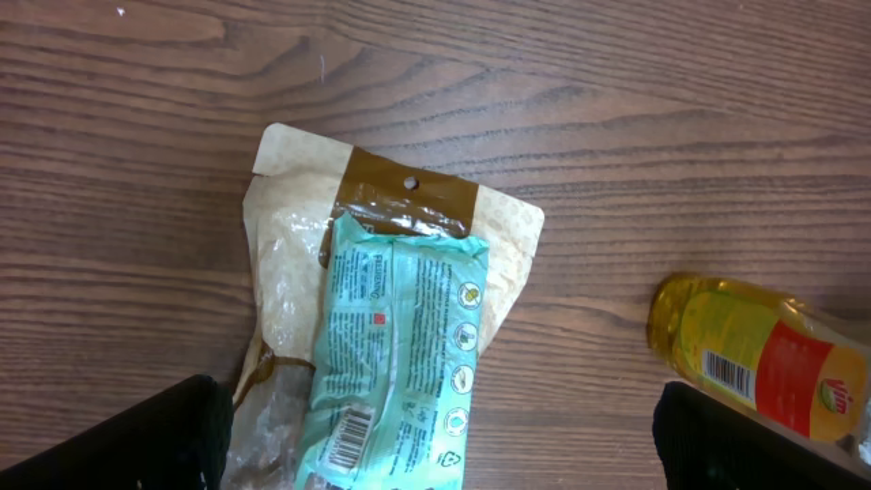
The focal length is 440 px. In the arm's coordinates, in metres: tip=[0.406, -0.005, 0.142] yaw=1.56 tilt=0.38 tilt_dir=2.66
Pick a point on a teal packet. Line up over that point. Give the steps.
Teal packet: pixel (395, 353)
Spot straight below the gripper: (392, 292)
Error right in the picture: about 0.001 m
Error up in the picture: about -0.028 m
Picture right, in the arm's axes = (cos(yaw), sin(yaw)) = (cos(1.56), sin(1.56)) = (0.011, 1.000)
Picture up, in the arm's axes = (-sin(yaw), cos(yaw)) = (-1.000, 0.011)
Move = error right * picture right + error up * picture up = 0.001 * (0.011, 1.000) + (-0.028) * (-1.000, 0.011) = (0.028, 0.001) m
Goal = tip + move = (0.406, -0.005) + (0.028, 0.001) = (0.434, -0.004) m
Length of the move = sqrt(0.028^2 + 0.001^2) = 0.028 m
Lined up before the move (within 0.02 m)? 0.028 >= 0.02, so no
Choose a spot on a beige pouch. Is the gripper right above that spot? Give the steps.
Beige pouch: pixel (286, 245)
Spot straight below the gripper: (392, 292)
Error right in the picture: about -0.048 m
Error up in the picture: about 0.019 m
Picture right, in the arm's axes = (cos(yaw), sin(yaw)) = (cos(1.56), sin(1.56)) = (0.011, 1.000)
Picture up, in the arm's axes = (-sin(yaw), cos(yaw)) = (-1.000, 0.011)
Move = error right * picture right + error up * picture up = -0.048 * (0.011, 1.000) + 0.019 * (-1.000, 0.011) = (-0.020, -0.048) m
Goal = tip + move = (0.406, -0.005) + (-0.020, -0.048) = (0.386, -0.053) m
Length of the move = sqrt((-0.020)^2 + (-0.048)^2) = 0.052 m
Lined up (within 0.02 m)? 0.052 >= 0.02, so no
